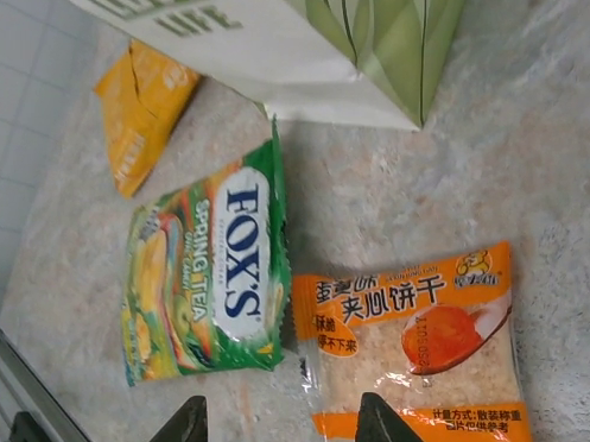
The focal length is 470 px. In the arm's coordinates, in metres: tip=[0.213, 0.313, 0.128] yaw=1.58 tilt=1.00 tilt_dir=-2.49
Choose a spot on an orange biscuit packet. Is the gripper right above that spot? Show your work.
Orange biscuit packet: at (418, 345)
Going straight down, the gripper lands at: (475, 404)
Gap right in the picture ≈ -0.019 m
Gap up in the picture ≈ 0.021 m
Picture right, in the arm's axes = (cos(yaw), sin(yaw)) = (cos(1.58), sin(1.58)) = (-0.009, 1.000)
Picture up, in the arm's axes = (-sin(yaw), cos(yaw)) = (-1.000, -0.009)
Move = gap right × picture right + gap up × picture up = -0.019 × (-0.009, 1.000) + 0.021 × (-1.000, -0.009) = (-0.021, -0.019) m
Goal = tip + move = (0.213, 0.313) + (-0.021, -0.019) = (0.192, 0.294) m
Length of the move = √((-0.021)² + (-0.019)²) = 0.028 m
Lined up (within 0.02 m)? 0.028 ≥ 0.02, so no
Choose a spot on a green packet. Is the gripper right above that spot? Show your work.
Green packet: at (208, 276)
Going straight down, the gripper lands at: (475, 404)
Gap right in the picture ≈ -0.133 m
Gap up in the picture ≈ 0.065 m
Picture right, in the arm's axes = (cos(yaw), sin(yaw)) = (cos(1.58), sin(1.58)) = (-0.009, 1.000)
Picture up, in the arm's axes = (-sin(yaw), cos(yaw)) = (-1.000, -0.009)
Move = gap right × picture right + gap up × picture up = -0.133 × (-0.009, 1.000) + 0.065 × (-1.000, -0.009) = (-0.064, -0.134) m
Goal = tip + move = (0.213, 0.313) + (-0.064, -0.134) = (0.149, 0.179) m
Length of the move = √((-0.064)² + (-0.134)²) = 0.148 m
Lined up (within 0.02 m)? 0.148 ≥ 0.02, so no
